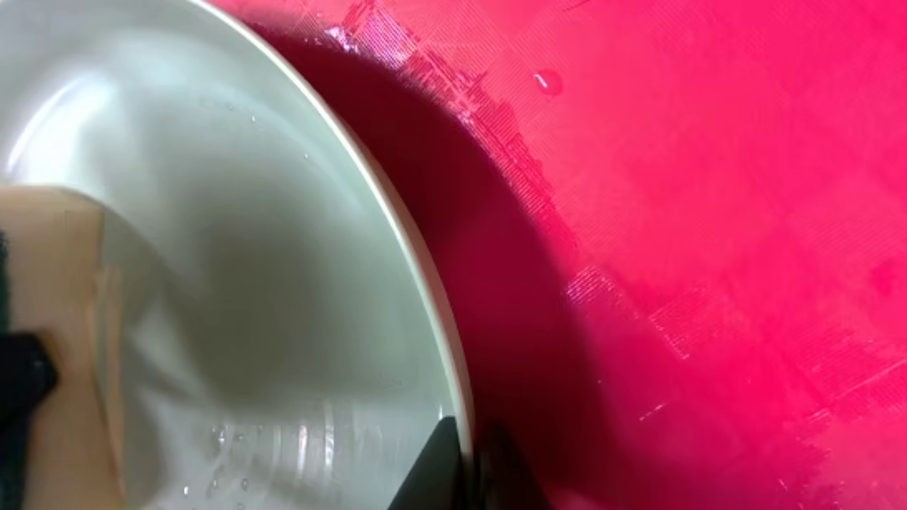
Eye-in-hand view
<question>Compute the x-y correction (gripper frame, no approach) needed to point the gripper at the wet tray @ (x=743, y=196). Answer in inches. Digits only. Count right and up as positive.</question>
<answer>[+1.6, +1.7]</answer>
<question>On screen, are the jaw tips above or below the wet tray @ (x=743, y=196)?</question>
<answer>below</answer>
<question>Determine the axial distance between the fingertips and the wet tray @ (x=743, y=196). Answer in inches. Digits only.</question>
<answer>0.2</answer>
